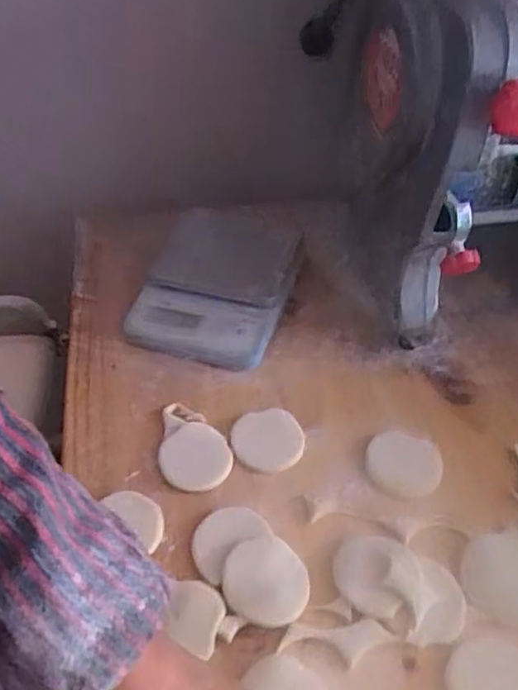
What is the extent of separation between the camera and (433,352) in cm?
72.7

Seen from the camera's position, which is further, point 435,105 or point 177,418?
point 177,418

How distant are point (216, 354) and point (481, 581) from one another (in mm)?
331

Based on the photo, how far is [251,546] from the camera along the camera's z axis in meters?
0.537

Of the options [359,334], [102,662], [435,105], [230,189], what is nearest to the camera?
[102,662]

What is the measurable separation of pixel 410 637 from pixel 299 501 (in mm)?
141

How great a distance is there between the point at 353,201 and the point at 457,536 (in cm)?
41.1

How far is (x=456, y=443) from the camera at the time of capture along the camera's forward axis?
64.2 cm

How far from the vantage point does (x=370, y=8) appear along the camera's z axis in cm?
61.6

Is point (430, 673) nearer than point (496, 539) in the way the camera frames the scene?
Yes

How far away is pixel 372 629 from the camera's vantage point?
507 mm

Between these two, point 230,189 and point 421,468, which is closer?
point 421,468

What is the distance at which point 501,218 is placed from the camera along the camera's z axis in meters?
0.716

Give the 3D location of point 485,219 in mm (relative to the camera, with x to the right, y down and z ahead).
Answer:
(246, -137, 705)

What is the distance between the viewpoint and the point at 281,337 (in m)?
0.730

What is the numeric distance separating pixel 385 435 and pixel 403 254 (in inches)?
7.14

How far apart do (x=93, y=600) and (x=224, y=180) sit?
83.6 cm

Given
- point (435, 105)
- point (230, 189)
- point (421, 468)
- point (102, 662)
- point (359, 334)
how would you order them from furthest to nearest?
point (230, 189) → point (359, 334) → point (421, 468) → point (435, 105) → point (102, 662)

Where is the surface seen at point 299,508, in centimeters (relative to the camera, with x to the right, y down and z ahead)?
(3.6, 14.5, 58.1)

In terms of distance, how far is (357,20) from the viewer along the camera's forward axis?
2.116ft

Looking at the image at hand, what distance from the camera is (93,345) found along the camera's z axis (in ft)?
2.314

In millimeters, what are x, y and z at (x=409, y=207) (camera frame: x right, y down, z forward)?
(166, -152, 716)

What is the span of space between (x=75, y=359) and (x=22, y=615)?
1.322 ft
